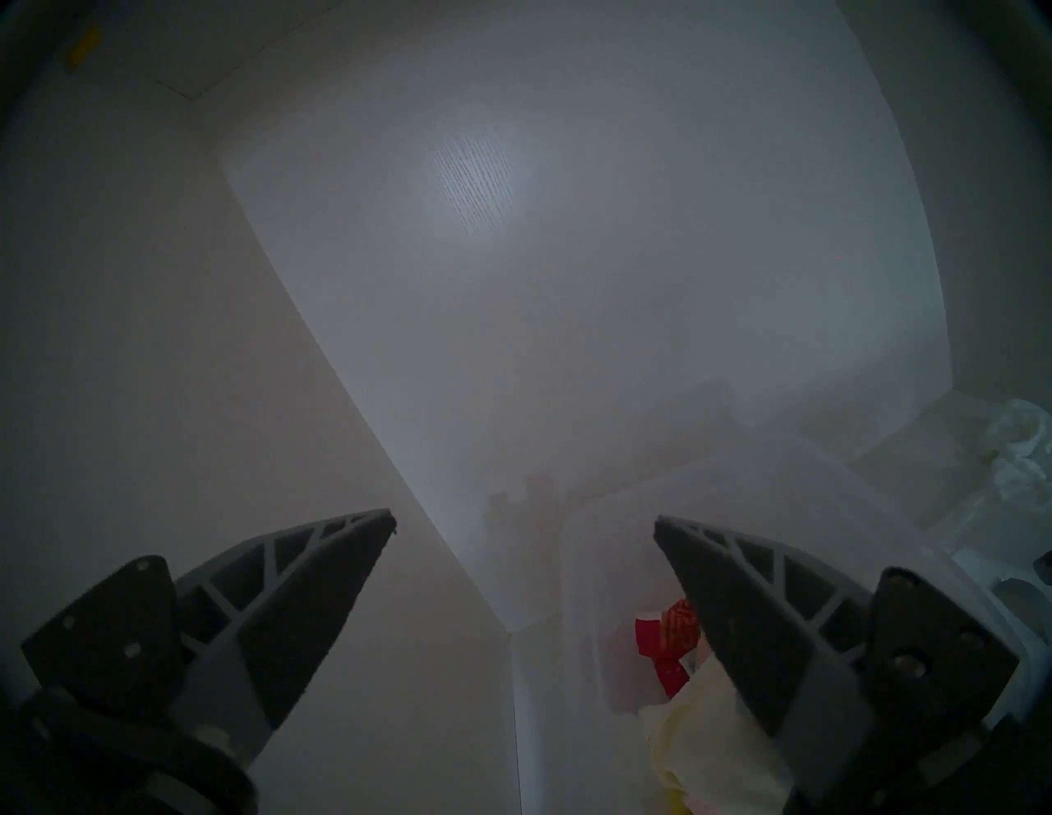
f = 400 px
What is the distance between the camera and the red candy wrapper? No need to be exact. 456 millimeters.
